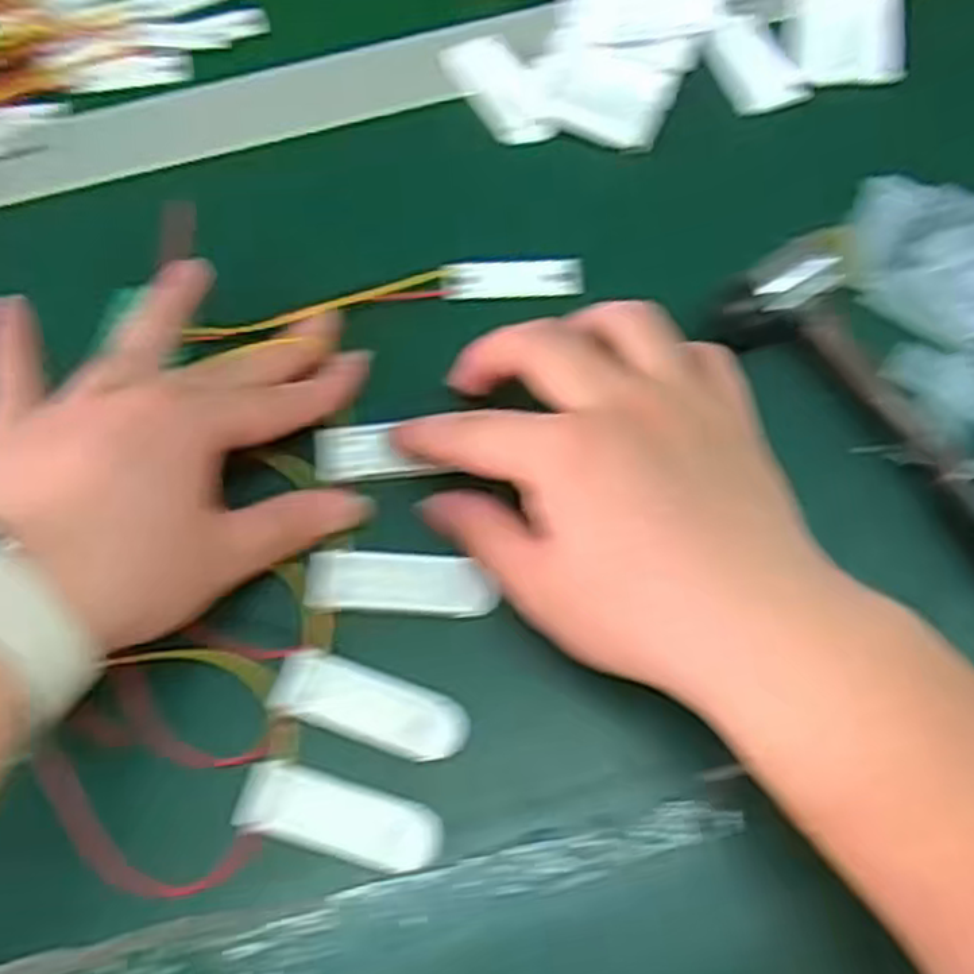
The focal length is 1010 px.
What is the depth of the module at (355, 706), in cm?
33.2
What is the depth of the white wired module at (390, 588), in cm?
34.9
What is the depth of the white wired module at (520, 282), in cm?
40.2
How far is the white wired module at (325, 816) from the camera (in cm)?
31.8
